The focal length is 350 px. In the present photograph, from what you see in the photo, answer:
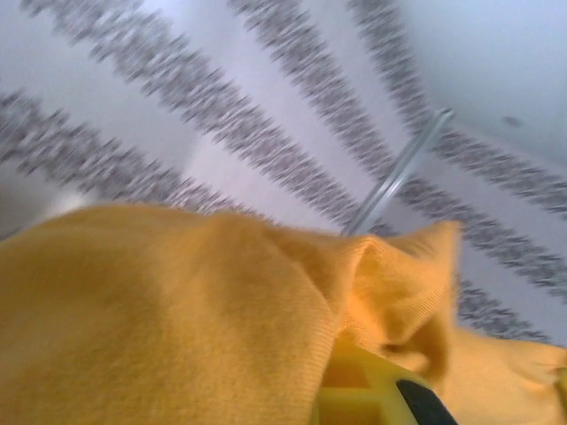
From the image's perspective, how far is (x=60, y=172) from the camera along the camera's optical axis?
0.36 metres

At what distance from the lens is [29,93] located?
1.017ft

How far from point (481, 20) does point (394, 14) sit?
0.13 m

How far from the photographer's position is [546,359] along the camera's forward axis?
0.839ft

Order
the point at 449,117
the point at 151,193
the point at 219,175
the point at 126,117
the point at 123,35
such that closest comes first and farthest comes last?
1. the point at 123,35
2. the point at 126,117
3. the point at 151,193
4. the point at 219,175
5. the point at 449,117

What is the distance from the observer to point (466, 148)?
2.558ft

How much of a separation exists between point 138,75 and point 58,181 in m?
0.14

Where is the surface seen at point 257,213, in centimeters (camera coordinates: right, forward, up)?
(-3.6, 61.8, 0.3)

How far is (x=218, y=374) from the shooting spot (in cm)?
6.2

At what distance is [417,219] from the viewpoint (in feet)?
2.62

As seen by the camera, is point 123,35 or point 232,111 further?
point 232,111

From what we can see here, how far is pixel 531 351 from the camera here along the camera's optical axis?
24.7cm

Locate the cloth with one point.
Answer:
(177, 328)

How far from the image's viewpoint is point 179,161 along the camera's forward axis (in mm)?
455

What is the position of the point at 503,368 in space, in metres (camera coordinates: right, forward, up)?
(0.150, 0.229, -0.102)

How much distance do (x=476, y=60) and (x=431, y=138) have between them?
0.800 ft

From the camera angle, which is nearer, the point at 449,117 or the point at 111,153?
the point at 111,153

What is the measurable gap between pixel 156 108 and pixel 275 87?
0.578ft
